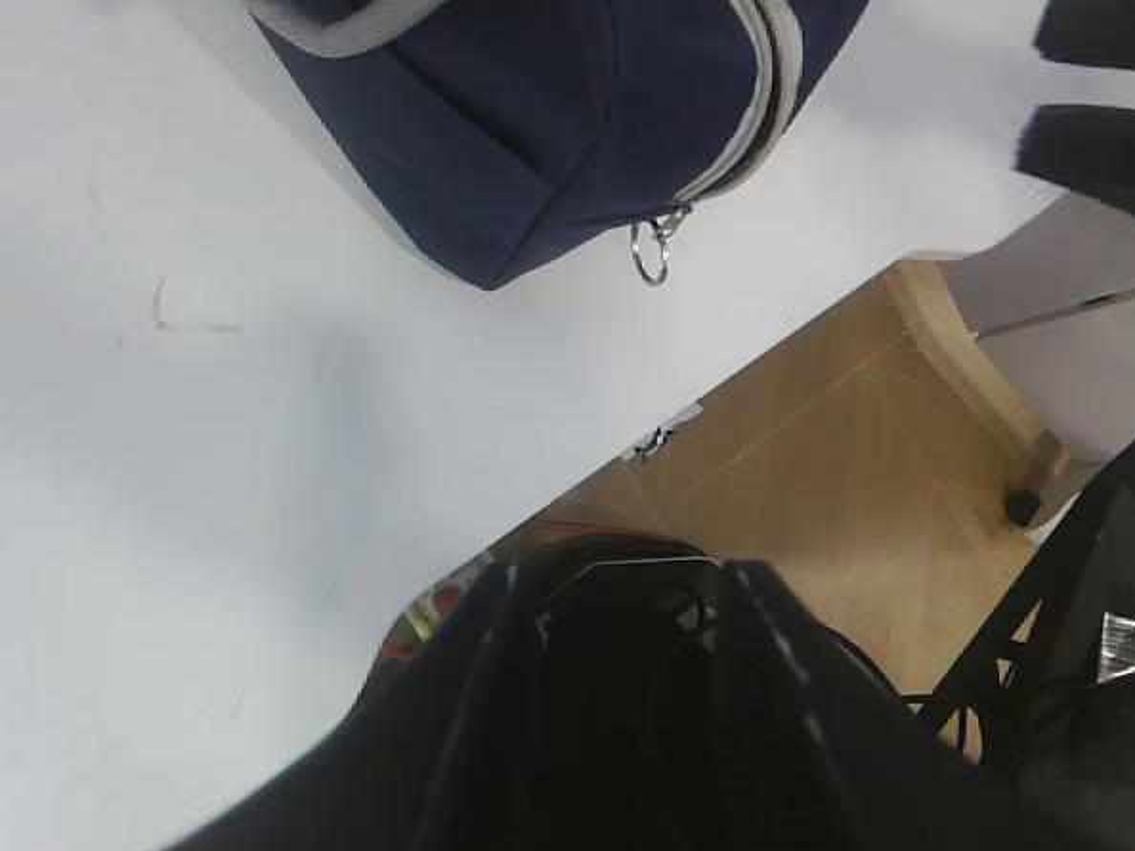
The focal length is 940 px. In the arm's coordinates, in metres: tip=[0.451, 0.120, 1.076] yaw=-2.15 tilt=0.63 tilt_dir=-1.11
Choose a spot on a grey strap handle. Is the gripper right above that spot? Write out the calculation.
Grey strap handle: at (409, 2)
Where the gripper would land: (377, 567)
Gap right in the picture: about -0.016 m (measured in the arm's xy plane; from this camera angle, the point appears right of the landing spot)
Gap up in the picture: about 0.149 m
Picture right, in the arm's axes = (cos(yaw), sin(yaw)) = (cos(-2.15), sin(-2.15)) = (-0.547, -0.837)
Picture up, in the arm's axes = (-sin(yaw), cos(yaw)) = (0.837, -0.547)
Move = gap right * picture right + gap up * picture up = -0.016 * (-0.547, -0.837) + 0.149 * (0.837, -0.547) = (0.133, -0.068) m
Target = tip + move = (0.451, 0.120) + (0.133, -0.068) = (0.584, 0.052) m
Distance to move = sqrt(0.133^2 + (-0.068)^2) = 0.149 m
Lined up (within 0.02 m)? 0.149 >= 0.02, so no
